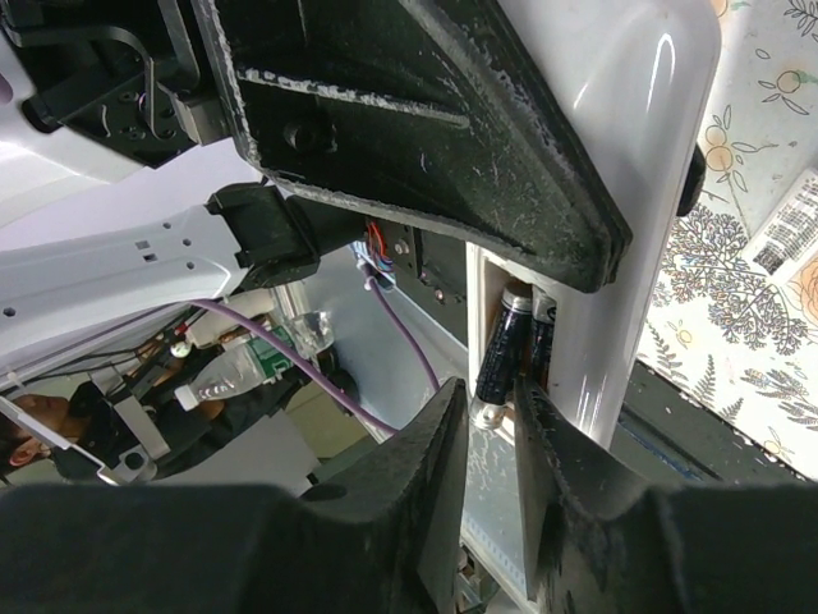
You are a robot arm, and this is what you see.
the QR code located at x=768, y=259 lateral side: Right.
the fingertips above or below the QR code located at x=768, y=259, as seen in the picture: Below.
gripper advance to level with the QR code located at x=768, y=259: 91 millimeters.
